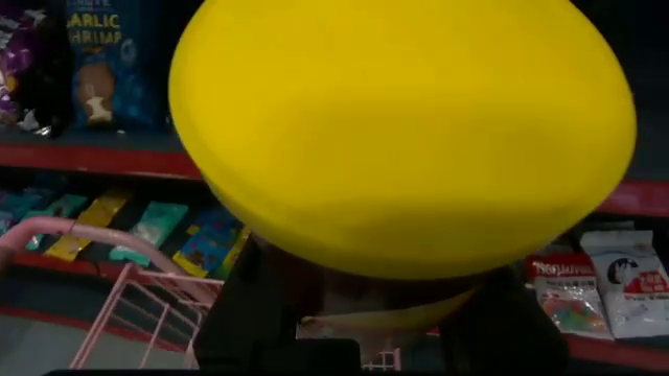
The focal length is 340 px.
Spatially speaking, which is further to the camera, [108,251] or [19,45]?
[108,251]

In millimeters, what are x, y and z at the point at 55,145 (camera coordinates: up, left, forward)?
(83, 483, 575)

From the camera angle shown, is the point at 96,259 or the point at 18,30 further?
the point at 96,259

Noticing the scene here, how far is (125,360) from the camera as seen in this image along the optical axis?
119.3 cm

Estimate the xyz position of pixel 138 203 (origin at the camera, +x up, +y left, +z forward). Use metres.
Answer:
(-0.028, 0.588, 0.998)

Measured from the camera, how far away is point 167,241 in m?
0.89

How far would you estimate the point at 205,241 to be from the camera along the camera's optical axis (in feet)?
2.76

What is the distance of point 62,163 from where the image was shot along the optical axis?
1.885 ft

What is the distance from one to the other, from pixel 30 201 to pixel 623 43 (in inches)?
58.76

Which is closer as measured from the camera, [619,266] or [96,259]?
[619,266]

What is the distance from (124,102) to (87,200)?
654 mm

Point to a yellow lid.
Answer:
(402,125)

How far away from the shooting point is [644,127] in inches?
16.53

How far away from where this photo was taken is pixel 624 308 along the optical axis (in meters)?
0.64

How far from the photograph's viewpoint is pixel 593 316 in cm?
63.8

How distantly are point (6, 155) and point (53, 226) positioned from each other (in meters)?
0.26

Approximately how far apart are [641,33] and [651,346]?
0.55m

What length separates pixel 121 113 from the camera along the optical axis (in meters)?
0.54
